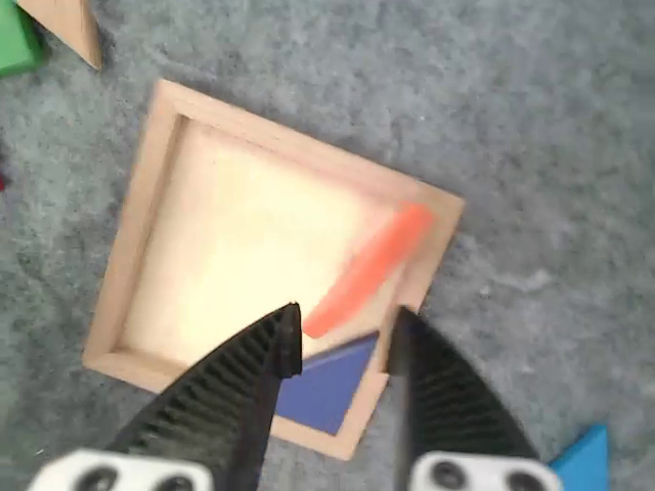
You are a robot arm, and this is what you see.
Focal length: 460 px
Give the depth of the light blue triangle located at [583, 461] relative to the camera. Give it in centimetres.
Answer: 19.9 cm
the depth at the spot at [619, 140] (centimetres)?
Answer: 17.3 cm
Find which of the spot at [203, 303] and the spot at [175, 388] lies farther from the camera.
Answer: the spot at [203, 303]
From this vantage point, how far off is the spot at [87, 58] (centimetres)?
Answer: 16.9 cm
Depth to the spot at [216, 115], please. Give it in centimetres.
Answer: 17.0 cm
